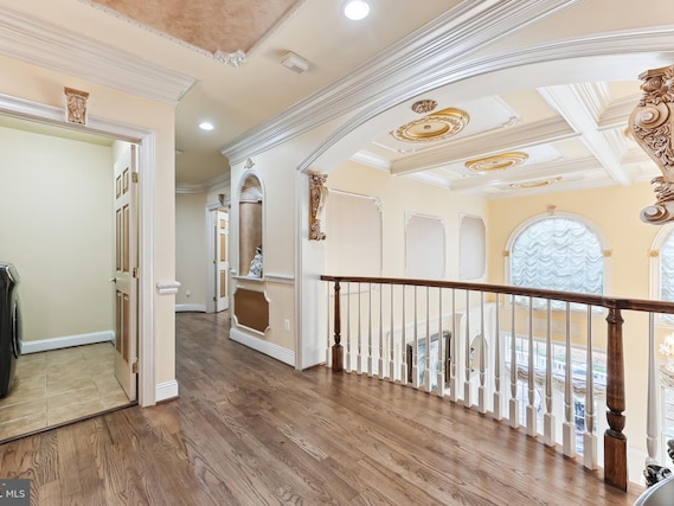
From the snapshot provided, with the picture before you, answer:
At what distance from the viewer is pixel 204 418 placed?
2.21 meters

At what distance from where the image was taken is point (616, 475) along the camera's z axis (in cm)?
163

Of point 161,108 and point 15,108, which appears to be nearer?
point 15,108

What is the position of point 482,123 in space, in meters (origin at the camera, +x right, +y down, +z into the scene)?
(1.58, -1.41, 3.46)

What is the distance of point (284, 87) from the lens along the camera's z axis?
2689mm

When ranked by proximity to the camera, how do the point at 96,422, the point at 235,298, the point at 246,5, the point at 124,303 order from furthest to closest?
the point at 235,298, the point at 124,303, the point at 96,422, the point at 246,5

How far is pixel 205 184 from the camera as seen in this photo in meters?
6.10

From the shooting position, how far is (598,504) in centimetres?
151

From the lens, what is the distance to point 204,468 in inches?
66.4

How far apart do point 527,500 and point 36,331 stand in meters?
4.99

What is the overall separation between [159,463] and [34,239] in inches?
137

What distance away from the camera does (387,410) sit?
237 cm

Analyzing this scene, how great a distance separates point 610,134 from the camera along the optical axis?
3.78m

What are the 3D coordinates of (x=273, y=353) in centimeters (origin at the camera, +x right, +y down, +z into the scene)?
(-73, 113, 349)

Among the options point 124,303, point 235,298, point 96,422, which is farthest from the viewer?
point 235,298

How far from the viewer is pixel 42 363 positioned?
3255 millimetres

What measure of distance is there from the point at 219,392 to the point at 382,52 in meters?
2.96

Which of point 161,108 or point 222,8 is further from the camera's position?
point 161,108

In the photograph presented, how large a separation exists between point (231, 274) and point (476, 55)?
11.8ft

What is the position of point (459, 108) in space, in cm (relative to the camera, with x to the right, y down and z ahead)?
(117, -139, 305)

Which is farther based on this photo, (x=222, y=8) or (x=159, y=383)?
(x=159, y=383)

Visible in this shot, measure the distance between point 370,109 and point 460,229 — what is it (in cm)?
477

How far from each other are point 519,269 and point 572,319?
137 cm
